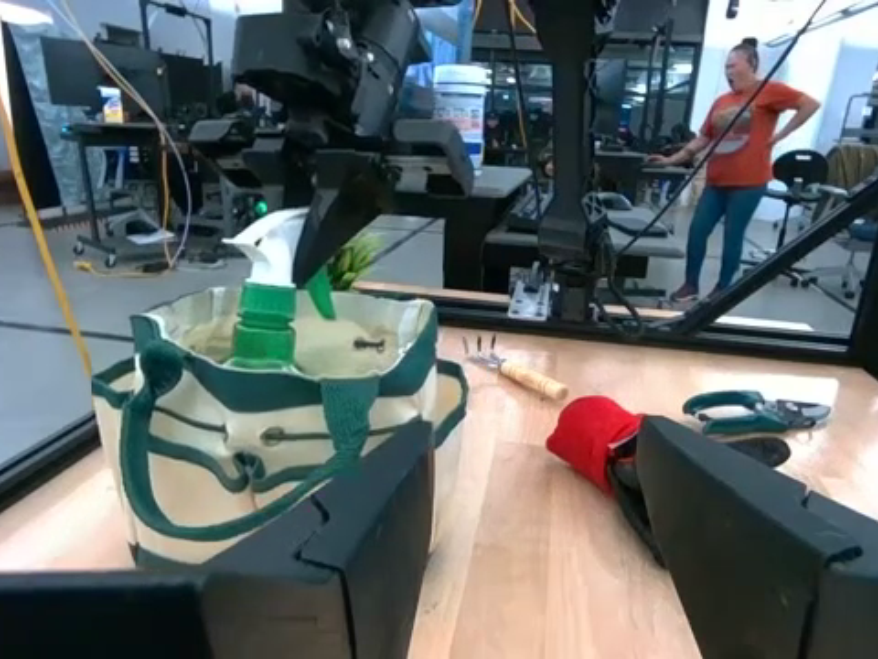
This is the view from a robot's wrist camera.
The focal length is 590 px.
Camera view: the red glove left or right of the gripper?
Right!
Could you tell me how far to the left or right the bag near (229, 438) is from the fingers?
Approximately 10.1 centimetres to the left.
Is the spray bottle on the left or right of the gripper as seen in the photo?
Easy: left.
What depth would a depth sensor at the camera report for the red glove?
Roughly 43.6 centimetres.
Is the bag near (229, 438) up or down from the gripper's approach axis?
Shift down.
